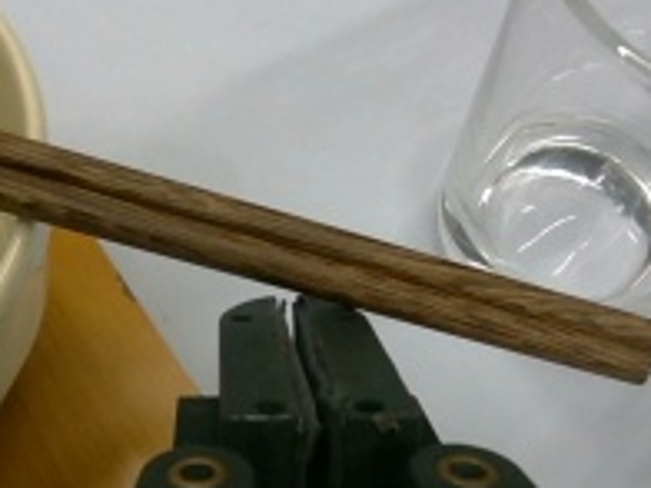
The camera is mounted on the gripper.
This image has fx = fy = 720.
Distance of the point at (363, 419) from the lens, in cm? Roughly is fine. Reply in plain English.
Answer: 8 cm or so.
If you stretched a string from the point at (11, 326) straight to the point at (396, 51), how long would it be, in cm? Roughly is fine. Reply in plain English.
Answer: approx 15 cm
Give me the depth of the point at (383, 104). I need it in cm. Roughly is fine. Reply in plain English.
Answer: 21 cm, roughly.
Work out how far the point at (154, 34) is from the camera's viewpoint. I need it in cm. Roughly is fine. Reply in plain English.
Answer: The point at (154, 34) sits about 22 cm away.
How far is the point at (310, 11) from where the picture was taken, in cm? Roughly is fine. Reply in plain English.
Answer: It's 23 cm away.
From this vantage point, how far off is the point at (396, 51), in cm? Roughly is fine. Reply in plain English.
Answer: I'd estimate 23 cm.
